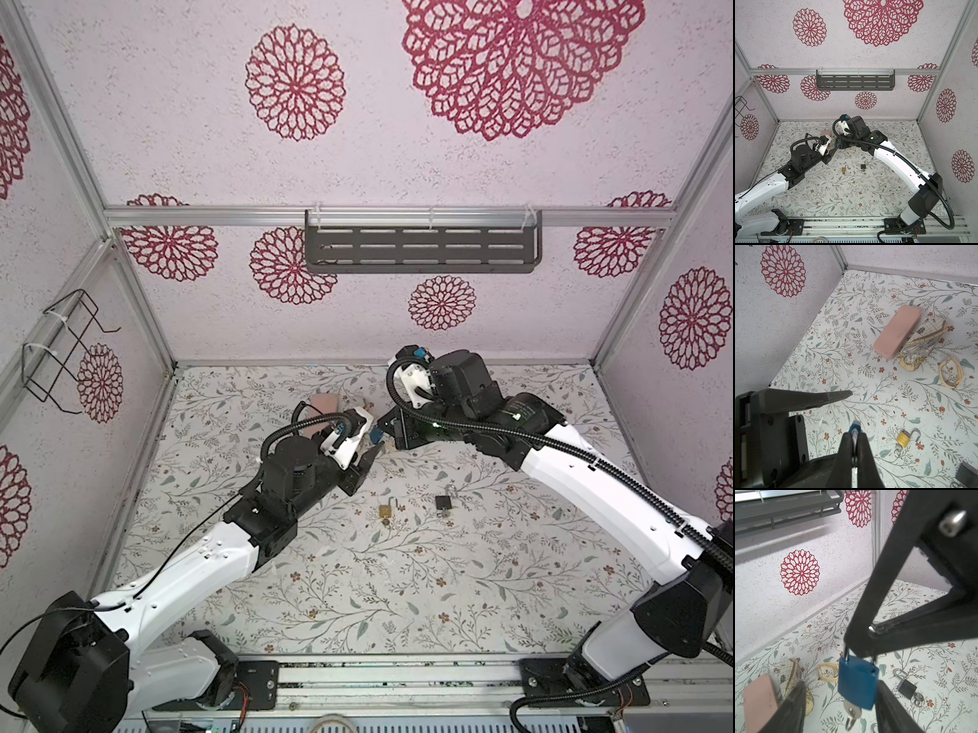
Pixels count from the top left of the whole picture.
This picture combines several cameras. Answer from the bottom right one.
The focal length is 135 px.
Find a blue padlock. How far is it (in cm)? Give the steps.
Position in the image: (856, 685)
Edges: (838, 679), (877, 685)
Size in pixels = √((877 − 838)² + (685 − 679)²) = 39 px
Real size ≈ 2.4 cm
Depth = focal length × real size ÷ size in pixels = 135 × 2.4 ÷ 39 = 8.3 cm
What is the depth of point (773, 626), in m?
0.550
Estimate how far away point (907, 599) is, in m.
0.580
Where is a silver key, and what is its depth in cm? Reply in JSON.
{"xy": [851, 708], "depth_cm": 8.8}
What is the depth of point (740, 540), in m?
0.395
